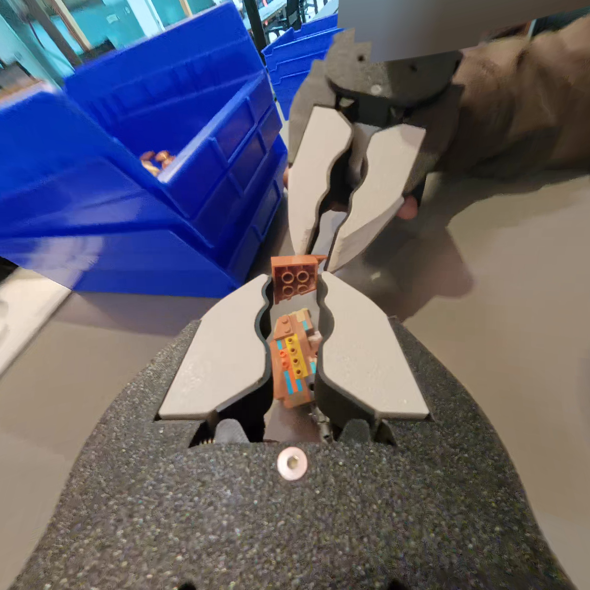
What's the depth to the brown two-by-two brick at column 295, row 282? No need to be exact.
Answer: It's about 14 cm away.
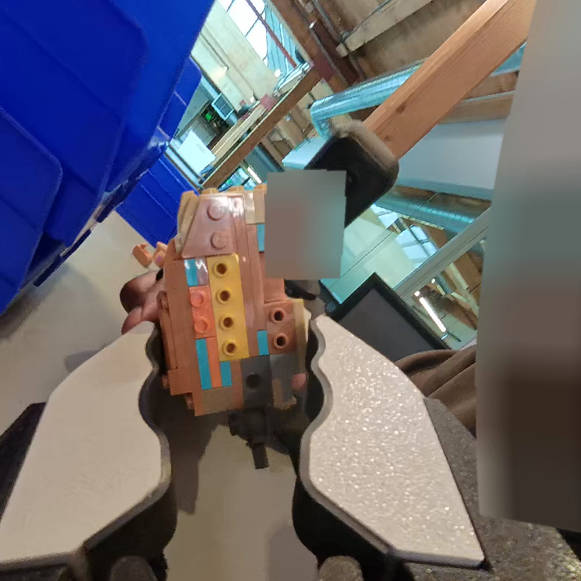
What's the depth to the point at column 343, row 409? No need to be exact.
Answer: It's about 9 cm away.
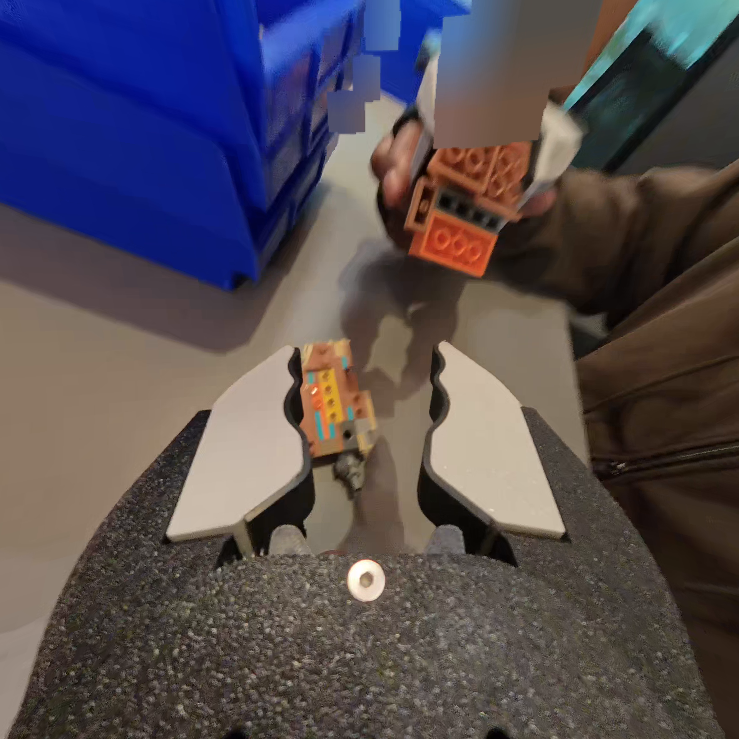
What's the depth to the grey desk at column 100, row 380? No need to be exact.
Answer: It's about 16 cm away.
